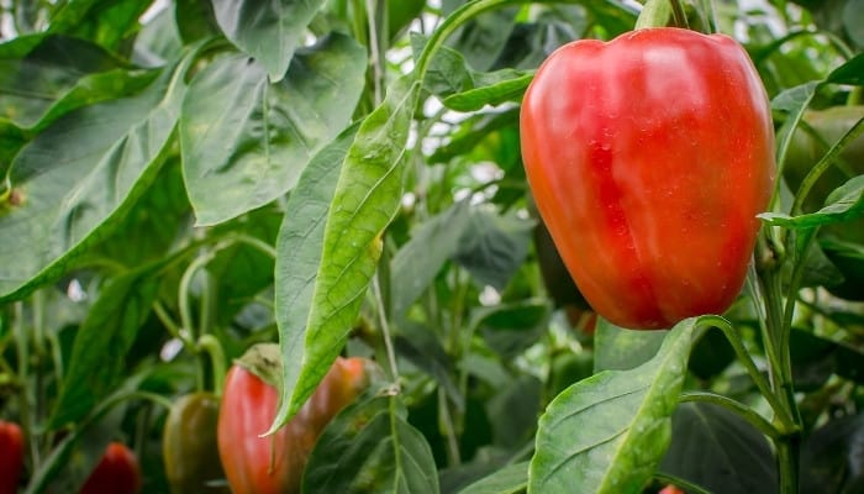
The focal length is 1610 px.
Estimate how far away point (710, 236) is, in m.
0.511
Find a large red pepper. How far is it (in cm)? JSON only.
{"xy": [652, 169], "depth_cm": 51.0}
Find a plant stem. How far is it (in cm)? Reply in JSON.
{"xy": [735, 409], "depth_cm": 55.7}
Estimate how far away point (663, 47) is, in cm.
51.8
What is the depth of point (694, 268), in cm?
51.3
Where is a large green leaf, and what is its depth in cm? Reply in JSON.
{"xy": [348, 245], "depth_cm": 51.7}
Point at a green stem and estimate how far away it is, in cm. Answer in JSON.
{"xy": [752, 371], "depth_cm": 55.2}
